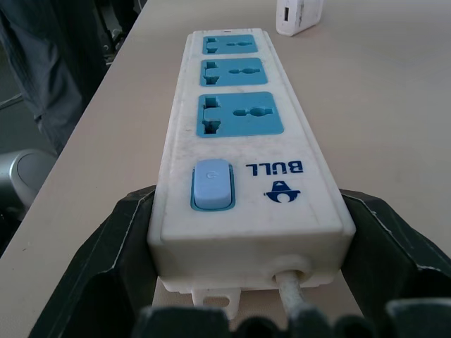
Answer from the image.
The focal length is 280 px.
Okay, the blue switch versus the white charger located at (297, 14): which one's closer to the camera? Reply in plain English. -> That would be the blue switch.
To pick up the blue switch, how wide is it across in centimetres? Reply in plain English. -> The blue switch: about 1.1 centimetres.
